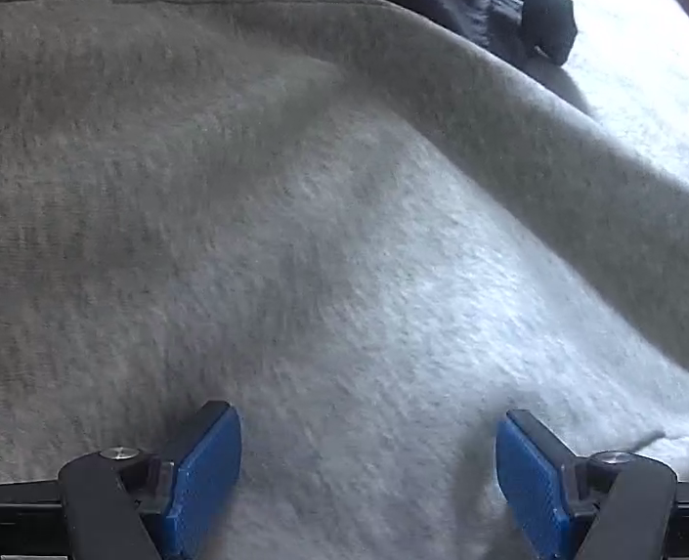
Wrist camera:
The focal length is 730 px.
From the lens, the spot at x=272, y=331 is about 18.2 cm away.
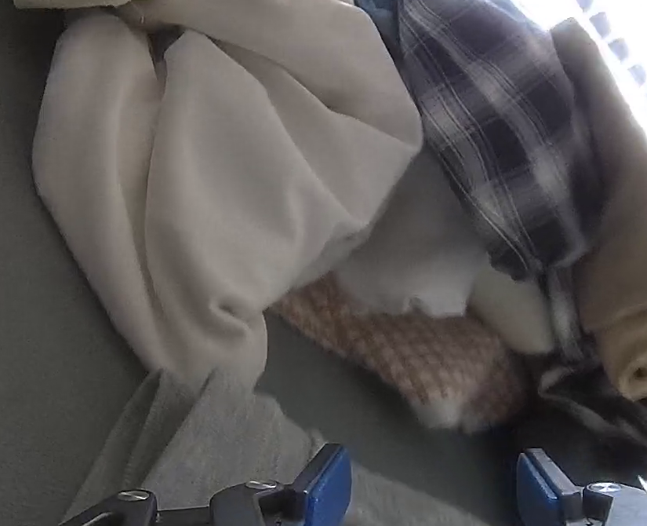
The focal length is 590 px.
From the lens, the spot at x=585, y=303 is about 33.5 cm away.
